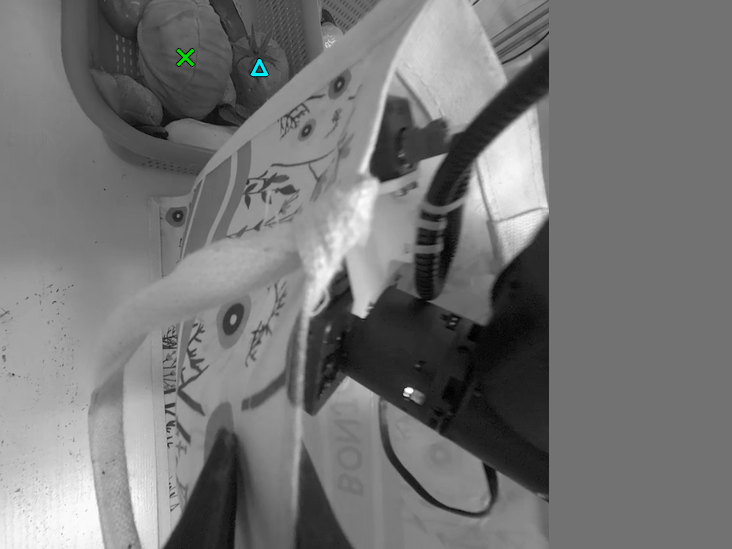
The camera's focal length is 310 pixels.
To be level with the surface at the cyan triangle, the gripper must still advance 13.6 inches.
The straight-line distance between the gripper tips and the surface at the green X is 11.8 inches.
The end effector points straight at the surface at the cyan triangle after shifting 0.2 inches right and 5.1 inches up.
